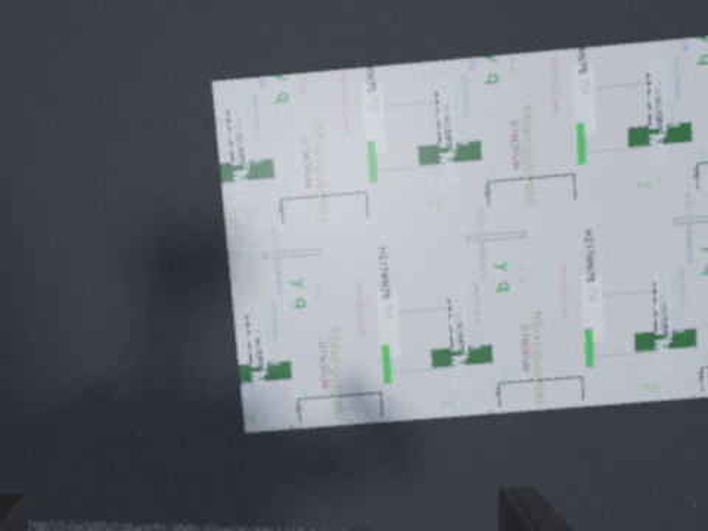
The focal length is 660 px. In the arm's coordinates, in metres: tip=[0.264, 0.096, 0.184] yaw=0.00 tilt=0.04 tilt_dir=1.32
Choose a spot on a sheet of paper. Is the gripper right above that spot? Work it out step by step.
Sheet of paper: at (483, 233)
Where the gripper would land: (281, 311)
Error right in the image ≈ 0.120 m
Error up in the image ≈ 0.044 m
Image right, in the arm's axes = (cos(yaw), sin(yaw)) = (cos(0.00), sin(0.00)) = (1.000, 0.000)
Image up, in the arm's axes = (-sin(yaw), cos(yaw)) = (0.000, 1.000)
Move = error right × image right + error up × image up = 0.120 × (1.000, 0.000) + 0.044 × (0.000, 1.000) = (0.120, 0.044) m
New position = tip + move = (0.264, 0.096) + (0.120, 0.044) = (0.384, 0.140) m
Distance to move = √(0.120² + 0.044²) = 0.128 m
Lined up (within 0.02 m)? 0.128 ≥ 0.02, so no
